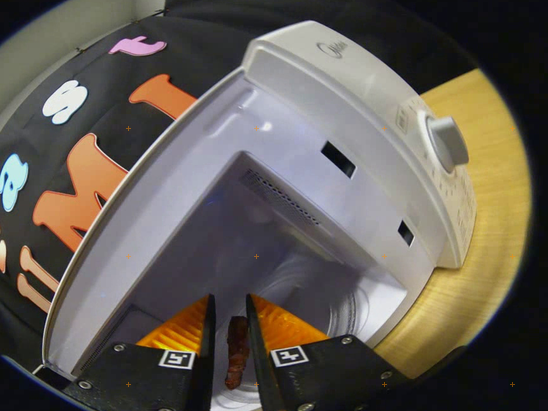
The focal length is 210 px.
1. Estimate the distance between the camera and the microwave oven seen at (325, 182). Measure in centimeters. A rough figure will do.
9 cm
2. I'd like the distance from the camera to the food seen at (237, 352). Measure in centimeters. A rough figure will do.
9 cm
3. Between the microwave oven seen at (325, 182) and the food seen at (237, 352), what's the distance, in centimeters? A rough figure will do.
12 cm
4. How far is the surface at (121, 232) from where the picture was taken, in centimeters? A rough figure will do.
6 cm
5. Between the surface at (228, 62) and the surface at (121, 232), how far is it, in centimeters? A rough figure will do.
76 cm
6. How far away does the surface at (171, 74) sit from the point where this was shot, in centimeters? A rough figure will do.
47 cm
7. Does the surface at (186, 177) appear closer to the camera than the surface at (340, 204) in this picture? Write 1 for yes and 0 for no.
1
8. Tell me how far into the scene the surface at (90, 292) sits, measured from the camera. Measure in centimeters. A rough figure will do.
5 cm
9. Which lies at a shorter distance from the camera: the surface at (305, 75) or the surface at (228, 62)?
The surface at (305, 75)
